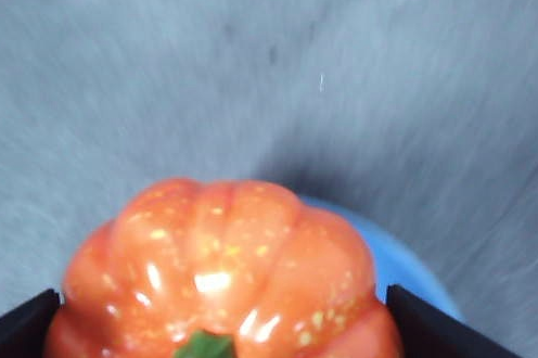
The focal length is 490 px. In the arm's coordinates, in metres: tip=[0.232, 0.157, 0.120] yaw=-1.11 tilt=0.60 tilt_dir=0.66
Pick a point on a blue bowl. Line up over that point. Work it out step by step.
Blue bowl: pixel (398, 266)
Where the gripper would land: (226, 303)
Offset right in the image ~ 0.054 m
Offset up in the image ~ 0.012 m
Image right, in the arm's axes = (cos(yaw), sin(yaw)) = (cos(-1.11), sin(-1.11)) = (0.445, -0.896)
Image up, in the arm's axes = (-sin(yaw), cos(yaw)) = (0.896, 0.445)
Move = offset right * image right + offset up * image up = 0.054 * (0.445, -0.896) + 0.012 * (0.896, 0.445) = (0.035, -0.043) m
Goal = tip + move = (0.232, 0.157) + (0.035, -0.043) = (0.267, 0.114) m
Length of the move = sqrt(0.035**2 + (-0.043)**2) = 0.055 m
Already lined up (within 0.02 m)? 0.055 >= 0.02, so no
